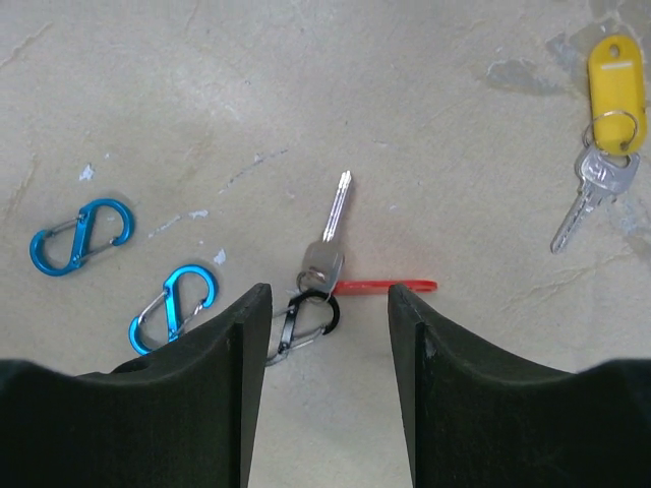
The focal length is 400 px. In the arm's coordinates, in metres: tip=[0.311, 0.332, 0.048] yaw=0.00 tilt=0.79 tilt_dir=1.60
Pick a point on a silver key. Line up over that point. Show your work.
Silver key: at (331, 239)
Where the gripper would land: (332, 277)
Gap right in the image ≈ -0.001 m
Gap up in the image ≈ 0.017 m
Image right, in the arm's axes = (cos(yaw), sin(yaw)) = (cos(0.00), sin(0.00)) = (1.000, 0.000)
Image up, in the arm's axes = (-sin(yaw), cos(yaw)) = (0.000, 1.000)
Move = gap right * image right + gap up * image up = -0.001 * (1.000, 0.000) + 0.017 * (0.000, 1.000) = (-0.001, 0.017) m
Target = tip + move = (0.311, 0.332) + (-0.001, 0.017) = (0.310, 0.349) m
Distance to move = sqrt((-0.001)^2 + 0.017^2) = 0.017 m
Lined up to begin with (within 0.02 m)? 0.017 < 0.02, so yes
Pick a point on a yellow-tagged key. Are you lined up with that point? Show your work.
Yellow-tagged key: at (608, 71)
Where the gripper would land: (332, 277)
Gap right in the image ≈ 0.116 m
Gap up in the image ≈ 0.087 m
Image right, in the arm's axes = (cos(yaw), sin(yaw)) = (cos(0.00), sin(0.00)) = (1.000, 0.000)
Image up, in the arm's axes = (-sin(yaw), cos(yaw)) = (0.000, 1.000)
Move = gap right * image right + gap up * image up = 0.116 * (1.000, 0.000) + 0.087 * (0.000, 1.000) = (0.116, 0.087) m
Target = tip + move = (0.311, 0.332) + (0.116, 0.087) = (0.427, 0.419) m
Distance to move = sqrt(0.116^2 + 0.087^2) = 0.145 m
Lined up (within 0.02 m)? 0.145 >= 0.02, so no
